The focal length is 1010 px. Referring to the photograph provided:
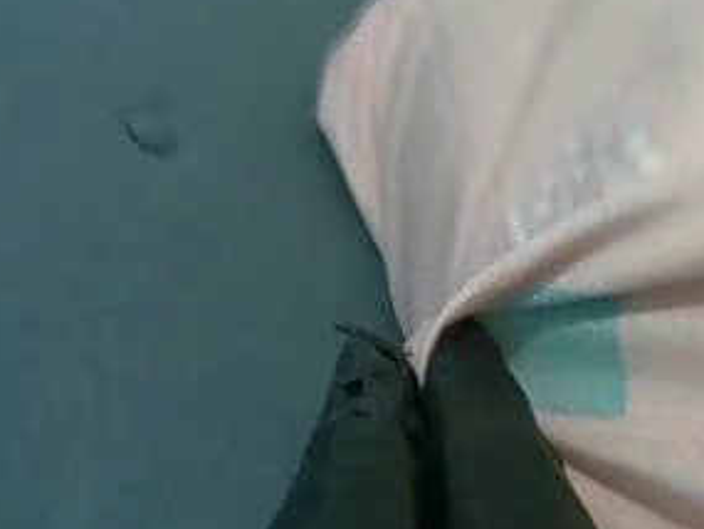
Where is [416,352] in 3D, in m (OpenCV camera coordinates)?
(0.006, 0.008, 0.093)

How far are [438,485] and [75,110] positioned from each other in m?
0.337

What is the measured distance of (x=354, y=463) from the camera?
3.10 inches

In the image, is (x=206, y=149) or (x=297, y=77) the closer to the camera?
(x=206, y=149)

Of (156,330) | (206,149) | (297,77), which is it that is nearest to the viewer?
(156,330)

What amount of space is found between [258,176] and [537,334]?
335mm

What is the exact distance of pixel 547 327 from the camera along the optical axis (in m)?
0.102

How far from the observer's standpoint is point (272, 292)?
382 mm

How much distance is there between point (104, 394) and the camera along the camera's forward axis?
0.304 meters

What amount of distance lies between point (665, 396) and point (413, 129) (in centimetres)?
26.8

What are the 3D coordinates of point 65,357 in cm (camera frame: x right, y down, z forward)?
(-8.8, 2.8, 30.5)

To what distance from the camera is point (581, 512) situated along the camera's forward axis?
0.251 feet

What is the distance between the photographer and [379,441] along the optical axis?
3.22 inches

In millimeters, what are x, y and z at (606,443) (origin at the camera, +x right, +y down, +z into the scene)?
(24, 17, 98)

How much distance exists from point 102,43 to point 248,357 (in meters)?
0.164

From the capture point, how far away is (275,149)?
1.470ft

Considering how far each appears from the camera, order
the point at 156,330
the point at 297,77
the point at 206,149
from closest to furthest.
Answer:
the point at 156,330
the point at 206,149
the point at 297,77

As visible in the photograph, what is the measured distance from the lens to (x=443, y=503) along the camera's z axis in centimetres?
7.8

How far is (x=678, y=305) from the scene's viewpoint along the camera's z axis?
0.335ft

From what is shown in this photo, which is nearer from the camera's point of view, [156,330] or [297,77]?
[156,330]

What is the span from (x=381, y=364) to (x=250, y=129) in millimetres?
364

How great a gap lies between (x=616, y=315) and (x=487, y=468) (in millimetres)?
31
